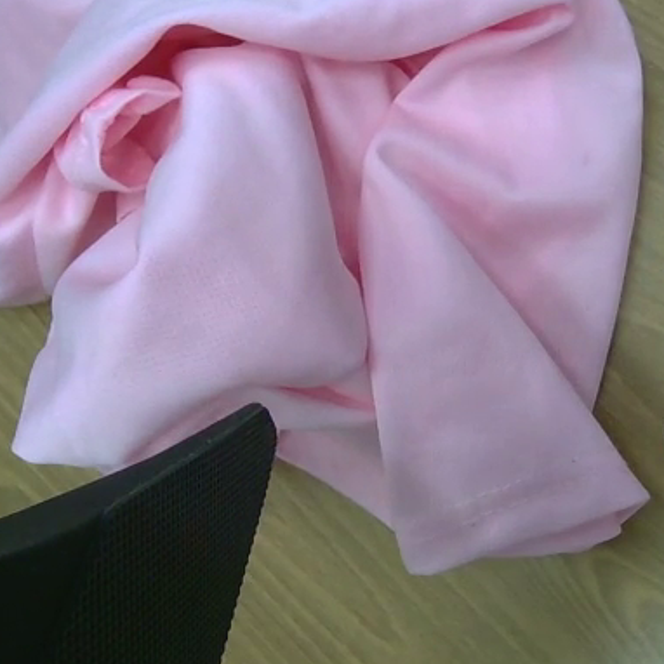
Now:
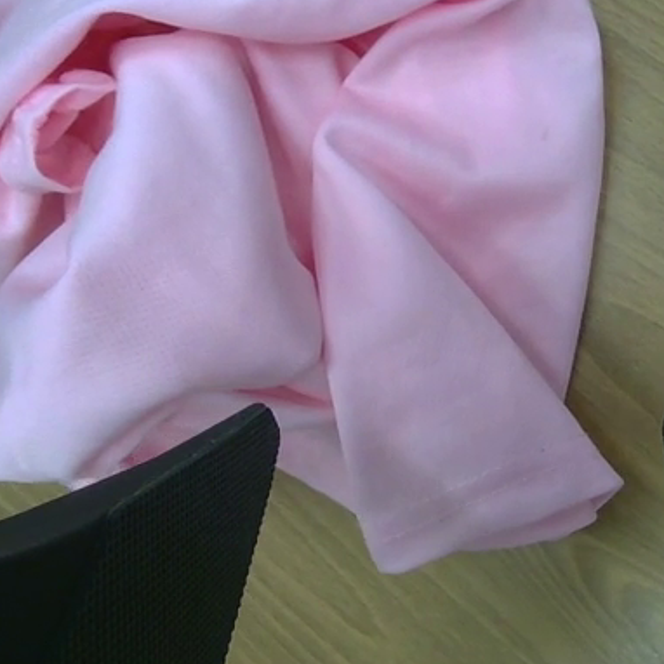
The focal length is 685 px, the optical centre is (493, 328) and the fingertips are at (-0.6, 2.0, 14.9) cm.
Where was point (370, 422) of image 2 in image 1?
[409, 426]
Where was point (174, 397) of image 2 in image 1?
[228, 390]
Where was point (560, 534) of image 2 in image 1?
[583, 546]
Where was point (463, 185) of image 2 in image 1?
[505, 203]
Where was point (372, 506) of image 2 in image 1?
[407, 508]
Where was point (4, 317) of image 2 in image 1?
[66, 306]
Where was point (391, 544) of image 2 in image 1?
[423, 546]
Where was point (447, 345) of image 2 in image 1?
[486, 354]
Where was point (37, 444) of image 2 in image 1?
[93, 430]
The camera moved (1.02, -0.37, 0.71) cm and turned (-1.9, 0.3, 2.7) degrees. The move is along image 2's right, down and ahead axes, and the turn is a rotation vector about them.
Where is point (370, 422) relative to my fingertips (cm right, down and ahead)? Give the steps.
In image 1: (409, 426)
Lens distortion: small
With the camera's turn undone = (409, 426) rotated by (1.9, -0.3, -2.7) degrees = (410, 407)
Parallax in x = 410 - 370 = 40 px
Pixels from centre = 410 - 493 = -83 px
Depth = (focal length * move right - pixels from centre * move ahead) / parallax = (685 * 1.02 - (-83) * 0.71) / 40 = (698.7 - (-58.93)) / 40 = 757.63 / 40 = 18.9 cm
Right of the camera = (x - centre x) * depth / focal length = (370 - 493) * 18.9 / 685 = -3.4 cm
Down from the camera = (y - centre y) * depth / focal length = (422 - 328) * 18.9 / 685 = 2.6 cm
From the fingertips = (right, down, depth) - fingertips = (-3.4, 2.6, 18.9) - (-0.6, 2.0, 14.9) = (-2.8, 0.6, 4.0) cm
Between the fingers? no
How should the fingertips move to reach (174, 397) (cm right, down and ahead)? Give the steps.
In image 1: (228, 390)
Lens distortion: small
With the camera's turn undone = (228, 390) rotated by (1.9, -0.3, -2.7) degrees = (227, 380)
Parallax in x = 227 - 174 = 53 px
Pixels from centre = 227 - 493 = -266 px
Depth = (focal length * move right - pixels from centre * move ahead) / parallax = (685 * 1.02 - (-266) * 0.71) / 53 = (698.7 - (-188.86)) / 53 = 887.56 / 53 = 16.7 cm
Right of the camera = (x - centre x) * depth / focal length = (174 - 493) * 16.7 / 685 = -7.8 cm
Down from the camera = (y - centre y) * depth / focal length = (397 - 328) * 16.7 / 685 = 1.7 cm
From the fingertips = (right, down, depth) - fingertips = (-7.8, 1.7, 16.7) - (-0.6, 2.0, 14.9) = (-7.2, -0.3, 1.8) cm
Between the fingers? no
